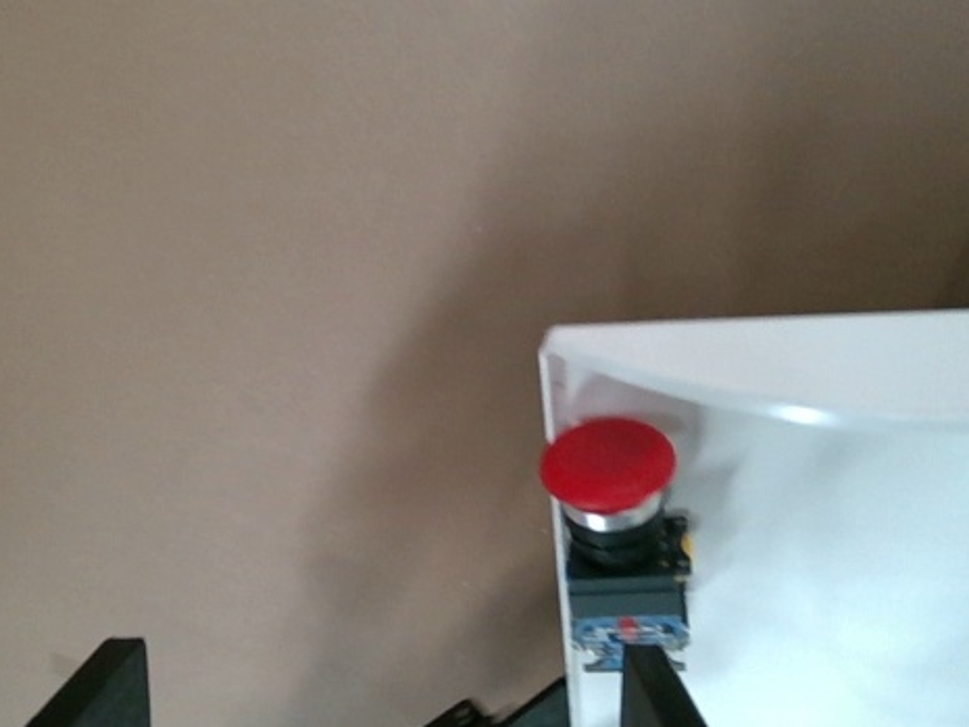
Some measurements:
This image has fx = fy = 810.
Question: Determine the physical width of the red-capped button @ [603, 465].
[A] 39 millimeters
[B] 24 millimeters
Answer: A

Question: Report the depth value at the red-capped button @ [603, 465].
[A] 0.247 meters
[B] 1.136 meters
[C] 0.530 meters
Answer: A

